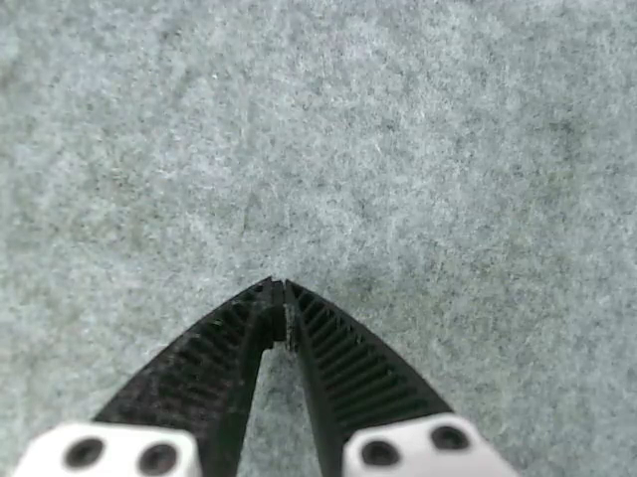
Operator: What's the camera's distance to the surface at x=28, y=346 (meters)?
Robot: 0.13 m
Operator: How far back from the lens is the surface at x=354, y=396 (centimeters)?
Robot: 9 cm
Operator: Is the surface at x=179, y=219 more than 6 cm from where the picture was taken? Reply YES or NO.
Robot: YES
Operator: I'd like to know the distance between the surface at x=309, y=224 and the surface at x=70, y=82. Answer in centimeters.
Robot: 9 cm
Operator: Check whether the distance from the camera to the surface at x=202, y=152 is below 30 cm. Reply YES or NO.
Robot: YES
